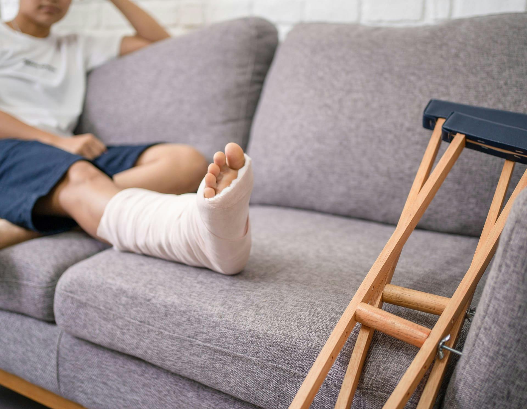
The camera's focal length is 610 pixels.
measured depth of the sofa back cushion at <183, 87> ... 54.9 inches
